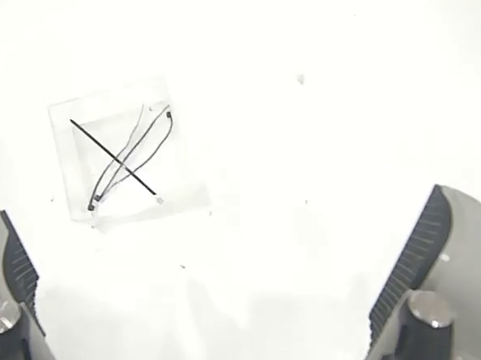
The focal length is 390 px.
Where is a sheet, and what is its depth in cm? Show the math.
Location: (181, 204)
Edge pixels: (114, 87), (142, 221)
Span in pixels = √((142 − 114)² + (221 − 87)²) = 137 px
Real span ≈ 11.8 cm
Distance = focal length × real span ÷ span in pixels = 390 × 11.8 ÷ 137 = 33.6 cm
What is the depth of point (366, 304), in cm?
29.0
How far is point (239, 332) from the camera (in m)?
0.289
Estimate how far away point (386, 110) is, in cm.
31.9
